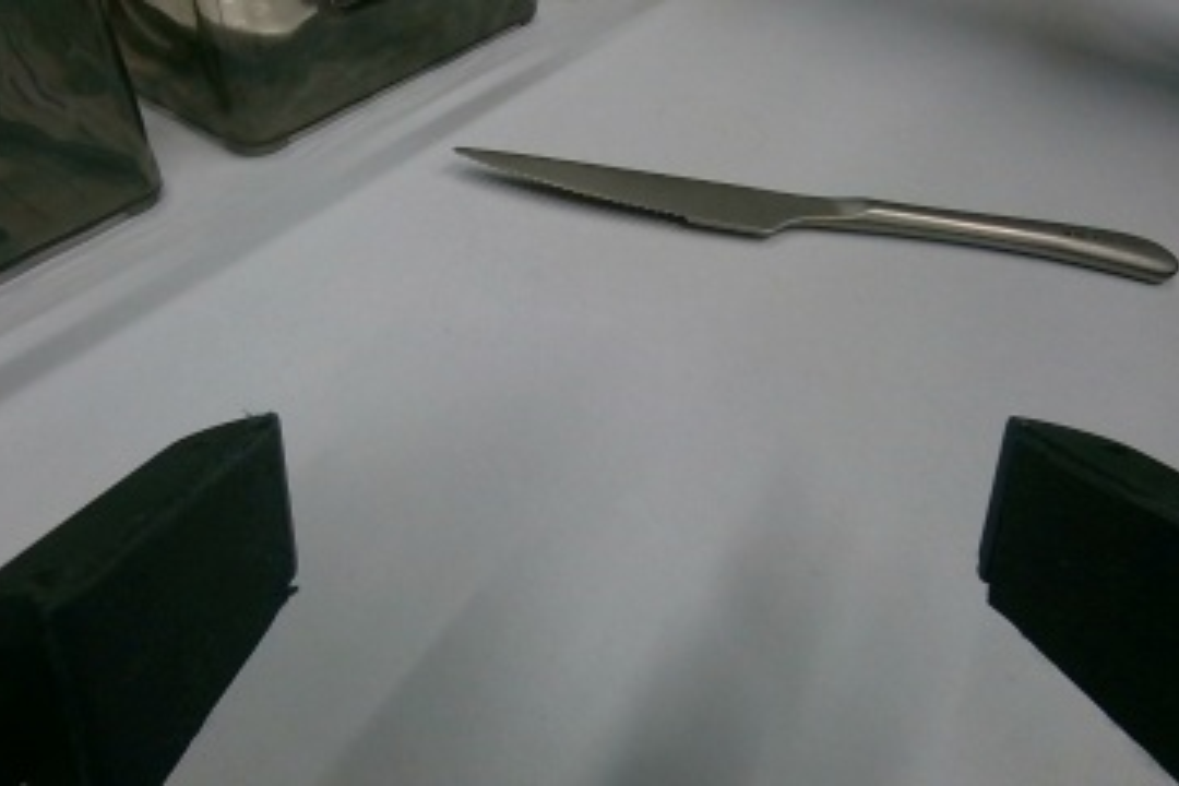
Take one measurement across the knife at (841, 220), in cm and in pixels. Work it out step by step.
Physical size ≈ 21.0 cm
Opposite edges: (525, 180), (1178, 264)
Apparent size = √((1178 − 525)² + (264 − 180)²) = 658 px
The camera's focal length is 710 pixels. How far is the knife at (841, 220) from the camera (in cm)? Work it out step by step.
Distance = focal length × physical size ÷ apparent size = 710 × 21.0 ÷ 658 = 22.7 cm
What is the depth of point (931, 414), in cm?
18.0
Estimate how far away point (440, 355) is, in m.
0.171
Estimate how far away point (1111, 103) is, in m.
0.316
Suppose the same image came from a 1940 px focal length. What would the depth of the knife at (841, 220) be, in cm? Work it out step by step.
Distance = focal length × physical size ÷ apparent size = 1940 × 21.0 ÷ 658 = 61.9 cm
